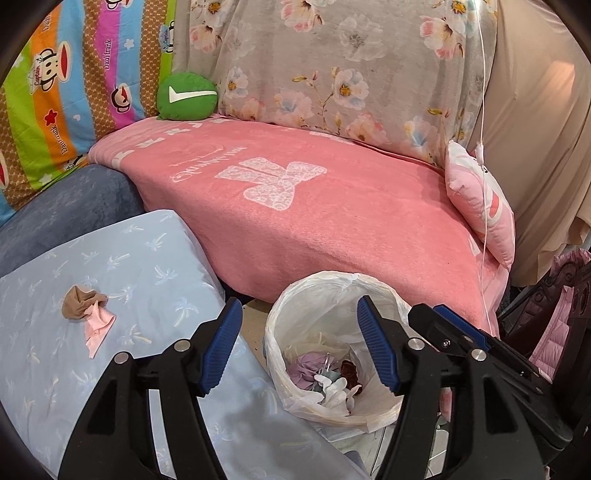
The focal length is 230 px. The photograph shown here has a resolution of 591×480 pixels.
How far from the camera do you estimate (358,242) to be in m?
0.412

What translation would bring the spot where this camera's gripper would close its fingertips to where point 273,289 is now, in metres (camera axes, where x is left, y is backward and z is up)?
(0.061, -0.361, -0.071)

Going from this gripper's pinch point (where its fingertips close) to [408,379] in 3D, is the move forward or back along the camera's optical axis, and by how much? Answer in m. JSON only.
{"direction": "back", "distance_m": 0.069}

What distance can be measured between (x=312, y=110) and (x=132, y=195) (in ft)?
2.667

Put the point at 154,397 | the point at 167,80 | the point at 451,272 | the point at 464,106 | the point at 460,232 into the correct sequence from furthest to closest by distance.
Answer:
the point at 167,80, the point at 464,106, the point at 460,232, the point at 451,272, the point at 154,397

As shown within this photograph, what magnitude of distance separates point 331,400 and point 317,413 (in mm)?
157

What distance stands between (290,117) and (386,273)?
0.881 meters

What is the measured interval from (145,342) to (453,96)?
3.593 feet

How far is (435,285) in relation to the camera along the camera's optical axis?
0.358 metres

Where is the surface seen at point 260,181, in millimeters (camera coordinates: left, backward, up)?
(95, -520, 141)

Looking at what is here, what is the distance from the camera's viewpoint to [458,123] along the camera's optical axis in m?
0.634

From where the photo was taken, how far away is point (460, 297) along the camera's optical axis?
0.342 meters

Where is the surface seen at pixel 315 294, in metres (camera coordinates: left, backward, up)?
(-0.024, -0.376, -0.089)

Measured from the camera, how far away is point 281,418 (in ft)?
0.667

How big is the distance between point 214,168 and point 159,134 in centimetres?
48.1

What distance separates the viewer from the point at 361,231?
43.8 centimetres

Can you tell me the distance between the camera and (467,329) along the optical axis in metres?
0.120

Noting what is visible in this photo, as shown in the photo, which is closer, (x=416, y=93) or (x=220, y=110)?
(x=416, y=93)

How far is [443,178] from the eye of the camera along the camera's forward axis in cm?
77.4

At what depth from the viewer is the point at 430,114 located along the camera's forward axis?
0.682 m

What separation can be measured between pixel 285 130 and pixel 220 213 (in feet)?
2.053

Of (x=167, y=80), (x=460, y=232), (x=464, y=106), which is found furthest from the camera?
(x=167, y=80)

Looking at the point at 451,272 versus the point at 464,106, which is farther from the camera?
the point at 464,106

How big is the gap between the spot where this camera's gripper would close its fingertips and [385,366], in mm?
66

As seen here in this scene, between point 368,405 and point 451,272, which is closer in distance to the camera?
point 368,405

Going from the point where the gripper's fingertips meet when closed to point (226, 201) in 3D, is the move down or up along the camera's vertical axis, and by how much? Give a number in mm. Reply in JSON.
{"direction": "up", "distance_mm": 118}

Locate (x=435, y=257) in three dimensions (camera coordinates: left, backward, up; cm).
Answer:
(-27.8, -41.1, -3.3)
